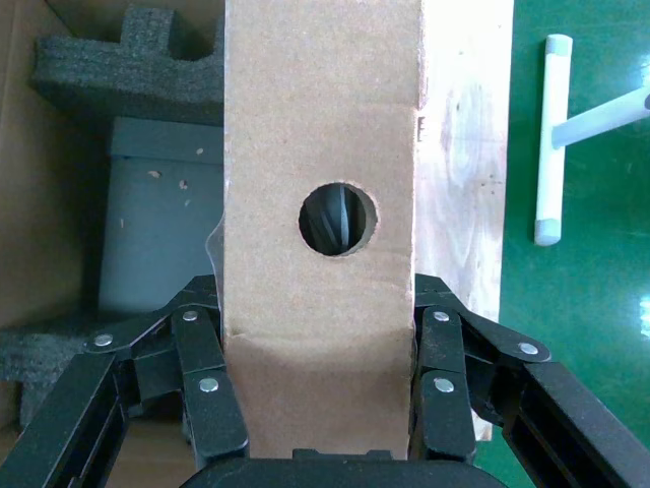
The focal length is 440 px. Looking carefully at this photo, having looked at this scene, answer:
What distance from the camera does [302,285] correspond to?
0.372ft

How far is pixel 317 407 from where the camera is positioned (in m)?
0.116

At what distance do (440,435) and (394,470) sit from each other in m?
0.014

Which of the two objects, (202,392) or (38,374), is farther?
(38,374)

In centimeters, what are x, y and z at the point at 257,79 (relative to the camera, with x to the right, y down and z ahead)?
(-1.7, -4.1, 10.9)

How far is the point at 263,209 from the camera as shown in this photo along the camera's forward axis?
11.1 centimetres

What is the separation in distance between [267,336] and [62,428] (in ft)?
0.167

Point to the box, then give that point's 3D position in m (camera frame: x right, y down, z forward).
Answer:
(318,122), at (-0.002, -0.030, 0.111)

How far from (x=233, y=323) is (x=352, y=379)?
0.113ft

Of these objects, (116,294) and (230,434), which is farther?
(116,294)

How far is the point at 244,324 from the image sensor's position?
11.3 centimetres

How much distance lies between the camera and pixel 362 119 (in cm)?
11.2

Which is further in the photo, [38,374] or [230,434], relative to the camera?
[38,374]

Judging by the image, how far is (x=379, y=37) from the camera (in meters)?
0.111

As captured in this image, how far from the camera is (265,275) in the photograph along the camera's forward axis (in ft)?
0.369

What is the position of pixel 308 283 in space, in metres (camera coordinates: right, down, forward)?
(-0.004, 0.010, 0.114)

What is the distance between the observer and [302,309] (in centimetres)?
11.4

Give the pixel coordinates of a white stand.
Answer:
(551, 132)

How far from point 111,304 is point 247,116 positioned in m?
0.353
